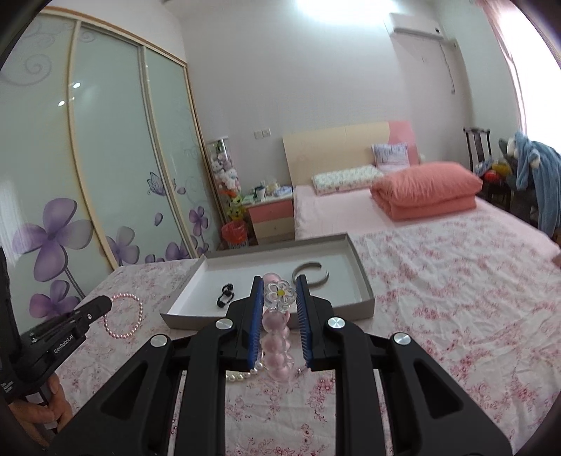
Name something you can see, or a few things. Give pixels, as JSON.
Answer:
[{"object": "clear flower charm", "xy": [279, 293]}, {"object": "pink bead bracelet", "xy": [277, 337]}]

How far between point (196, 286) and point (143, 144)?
4.585 ft

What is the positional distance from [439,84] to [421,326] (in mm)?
3047

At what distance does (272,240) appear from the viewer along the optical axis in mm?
2211

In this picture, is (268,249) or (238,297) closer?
(238,297)

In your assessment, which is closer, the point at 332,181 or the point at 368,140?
the point at 332,181

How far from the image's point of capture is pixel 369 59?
1731mm

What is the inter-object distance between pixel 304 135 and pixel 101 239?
1997 mm

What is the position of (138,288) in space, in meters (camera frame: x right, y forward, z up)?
(-0.356, 0.446, -0.154)

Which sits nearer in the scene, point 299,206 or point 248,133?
point 299,206

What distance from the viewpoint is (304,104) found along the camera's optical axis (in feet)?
6.61

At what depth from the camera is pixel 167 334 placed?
29.4 cm

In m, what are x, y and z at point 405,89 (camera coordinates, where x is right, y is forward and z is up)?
(1.450, 1.814, 1.605)

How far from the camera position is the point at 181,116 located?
1.81 meters

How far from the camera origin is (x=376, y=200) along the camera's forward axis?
1453 mm

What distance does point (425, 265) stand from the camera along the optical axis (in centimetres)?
31.2

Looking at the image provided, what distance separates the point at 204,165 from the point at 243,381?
235.4 cm

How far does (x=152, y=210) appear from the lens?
133.8 centimetres
